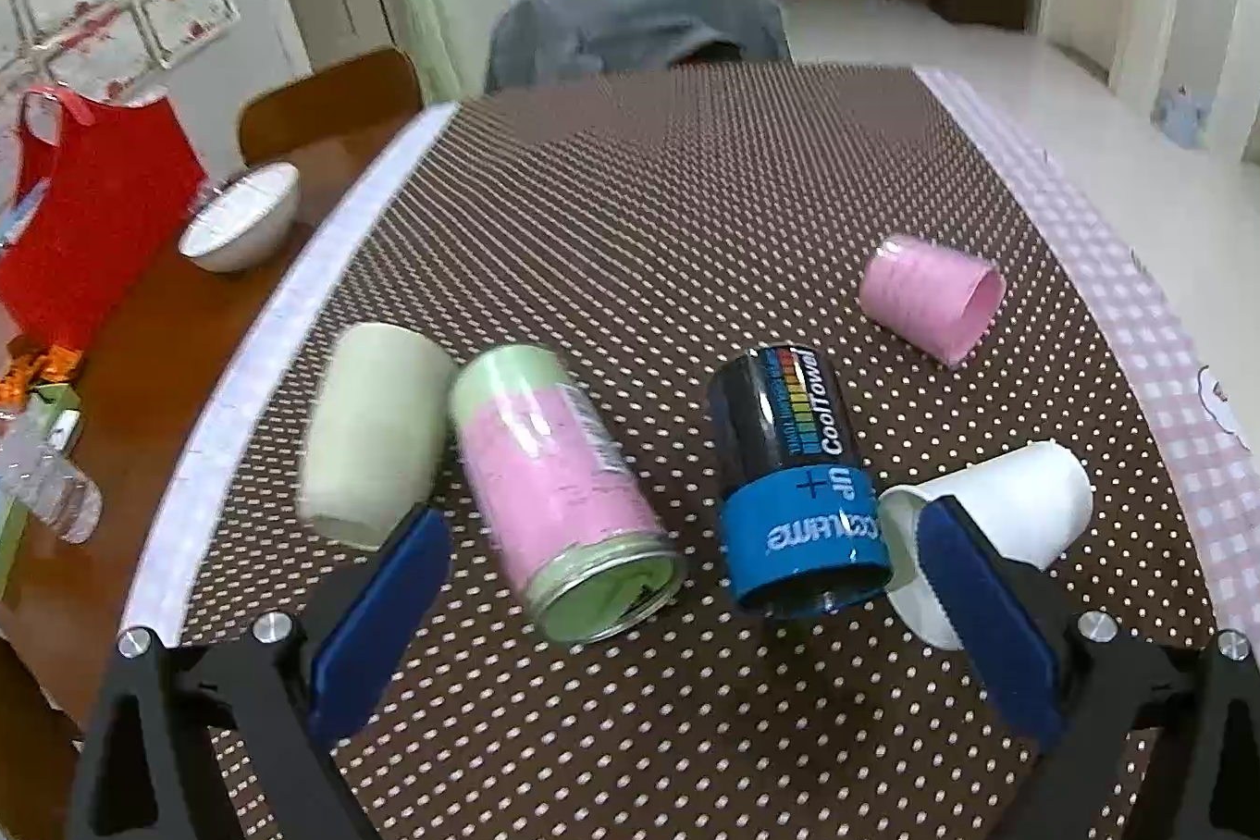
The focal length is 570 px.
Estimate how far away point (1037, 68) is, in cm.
249.8
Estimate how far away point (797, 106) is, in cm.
56.5
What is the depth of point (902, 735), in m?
0.183
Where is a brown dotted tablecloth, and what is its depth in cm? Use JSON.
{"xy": [676, 225], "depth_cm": 43.1}
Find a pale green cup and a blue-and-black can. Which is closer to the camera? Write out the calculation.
Pale green cup: pixel (370, 433), depth ≈ 24.4 cm
Blue-and-black can: pixel (791, 480), depth ≈ 20.7 cm
Comparison: 20.7 < 24.4
Closer: blue-and-black can
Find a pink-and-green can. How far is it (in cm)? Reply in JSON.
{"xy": [565, 493], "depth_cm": 21.2}
